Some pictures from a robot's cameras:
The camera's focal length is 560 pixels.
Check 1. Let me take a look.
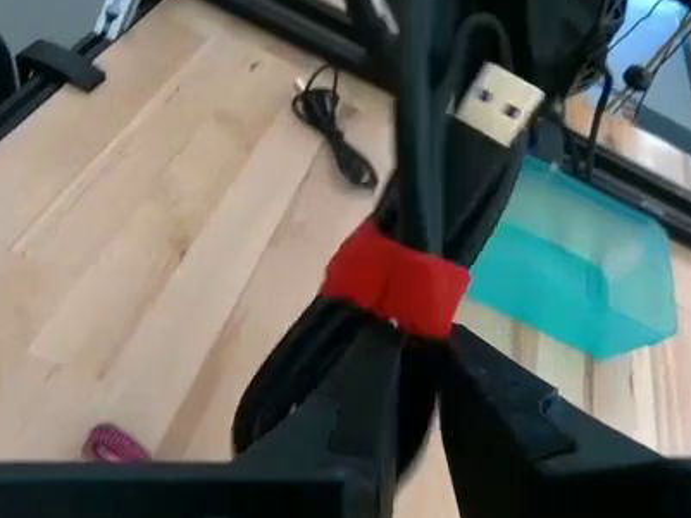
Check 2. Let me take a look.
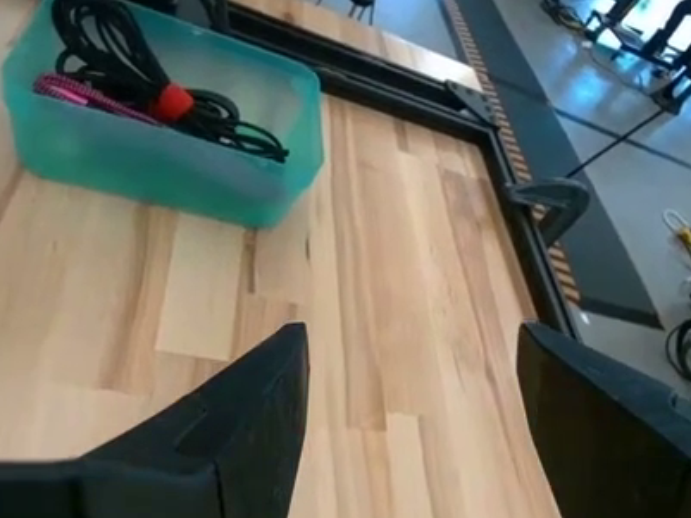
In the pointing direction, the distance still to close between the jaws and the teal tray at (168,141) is 231 mm.
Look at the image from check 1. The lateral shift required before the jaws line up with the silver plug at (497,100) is 13 mm right.
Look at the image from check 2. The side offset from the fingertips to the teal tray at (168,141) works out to 129 mm left.
